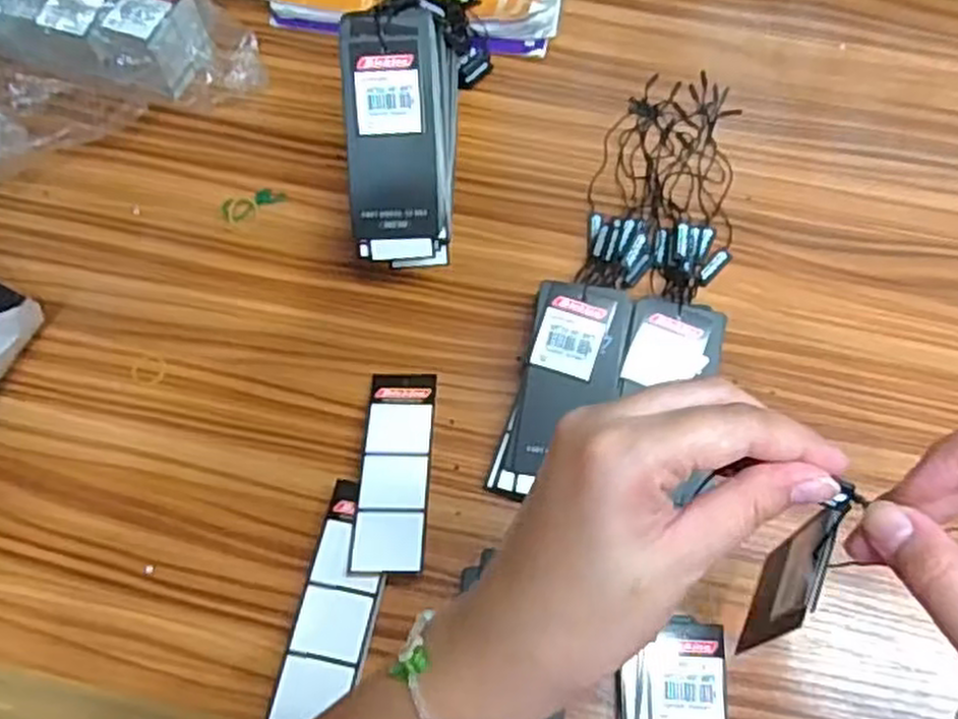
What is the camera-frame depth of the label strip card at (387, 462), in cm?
42.8
